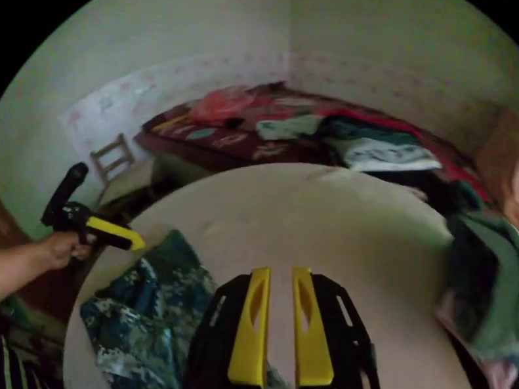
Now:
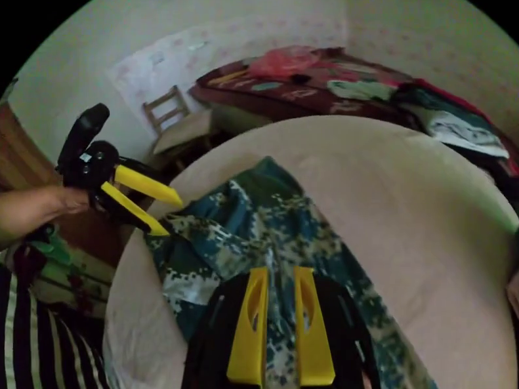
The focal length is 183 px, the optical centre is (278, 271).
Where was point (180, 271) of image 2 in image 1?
[107, 347]
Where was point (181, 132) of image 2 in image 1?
[125, 184]
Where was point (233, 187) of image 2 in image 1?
[143, 265]
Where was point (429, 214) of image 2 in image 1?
[331, 261]
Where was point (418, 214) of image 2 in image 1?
[317, 264]
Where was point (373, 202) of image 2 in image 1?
[267, 262]
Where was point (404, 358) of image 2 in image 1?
out of view
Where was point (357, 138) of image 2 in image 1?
[264, 190]
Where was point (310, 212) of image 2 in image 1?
[205, 285]
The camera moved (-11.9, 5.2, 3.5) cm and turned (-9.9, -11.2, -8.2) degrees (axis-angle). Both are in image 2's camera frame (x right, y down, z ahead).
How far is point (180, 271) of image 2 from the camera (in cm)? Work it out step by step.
Match in image 1: (107, 347)
Lens distortion: too large to triangulate
Estimated depth ≈ 27.7 cm
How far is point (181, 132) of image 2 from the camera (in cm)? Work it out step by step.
Match in image 1: (125, 184)
Lens distortion: too large to triangulate
Estimated depth ≈ 108.0 cm
